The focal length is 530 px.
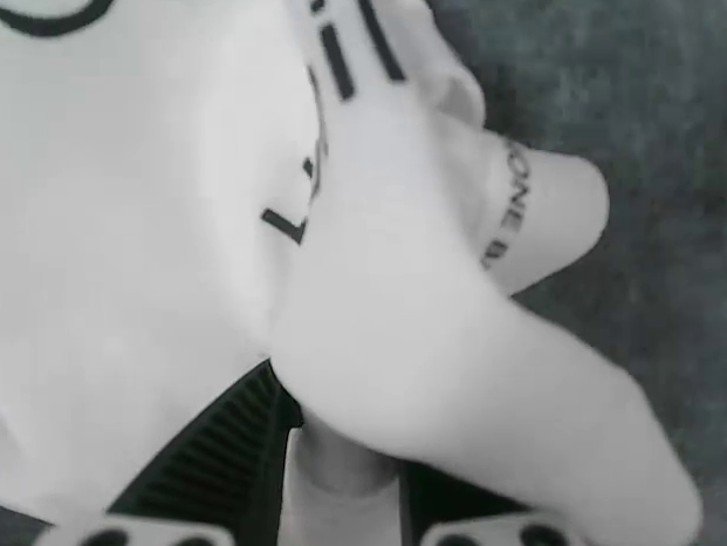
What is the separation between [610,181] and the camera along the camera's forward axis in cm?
13.1

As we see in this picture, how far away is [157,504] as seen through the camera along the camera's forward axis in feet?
0.260

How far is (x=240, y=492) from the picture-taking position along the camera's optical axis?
0.281ft

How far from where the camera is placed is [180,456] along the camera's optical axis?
90 mm

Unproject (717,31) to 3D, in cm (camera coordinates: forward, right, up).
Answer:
(11.7, 7.8, 5.4)

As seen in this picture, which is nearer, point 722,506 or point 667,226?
point 667,226

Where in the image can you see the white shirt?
[167, 226]

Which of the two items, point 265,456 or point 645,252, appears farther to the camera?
point 645,252

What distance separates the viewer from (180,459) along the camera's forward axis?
8.9 cm

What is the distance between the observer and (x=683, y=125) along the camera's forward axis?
0.126 meters

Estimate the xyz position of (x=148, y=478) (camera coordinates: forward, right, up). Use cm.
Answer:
(8.4, -3.4, -3.2)

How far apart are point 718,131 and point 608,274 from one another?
4.2 centimetres

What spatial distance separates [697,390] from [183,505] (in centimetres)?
15.0

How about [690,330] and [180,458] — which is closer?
[180,458]

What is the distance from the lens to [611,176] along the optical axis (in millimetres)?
130

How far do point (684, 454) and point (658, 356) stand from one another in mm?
42

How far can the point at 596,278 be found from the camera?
0.466 feet

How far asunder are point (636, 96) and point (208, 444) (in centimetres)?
11.8
